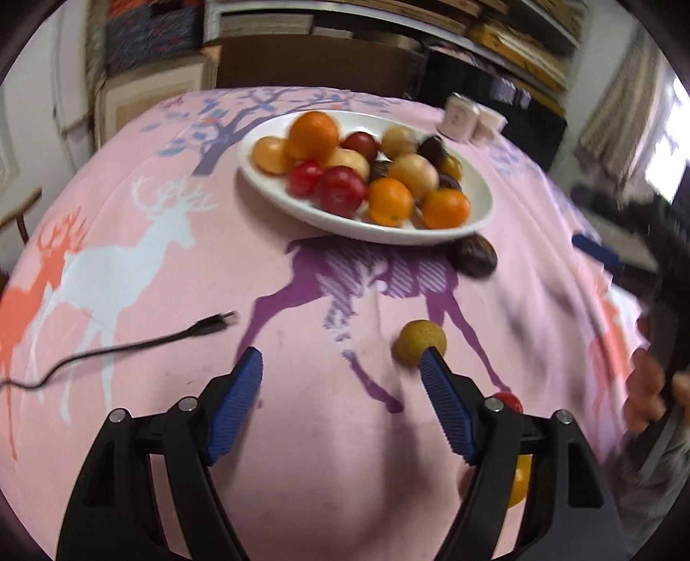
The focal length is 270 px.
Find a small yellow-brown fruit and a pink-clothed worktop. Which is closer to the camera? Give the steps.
Small yellow-brown fruit: at (416, 343), depth ≈ 13.9 cm
Pink-clothed worktop: at (165, 388), depth ≈ 11.2 cm
Depths: 11.2 < 13.9
Answer: pink-clothed worktop
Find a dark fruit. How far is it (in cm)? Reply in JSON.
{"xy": [475, 256], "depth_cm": 18.9}
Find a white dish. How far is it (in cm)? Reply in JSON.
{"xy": [302, 211], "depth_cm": 16.1}
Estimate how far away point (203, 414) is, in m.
0.070
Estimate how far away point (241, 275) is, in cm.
16.6
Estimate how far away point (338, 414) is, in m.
0.125
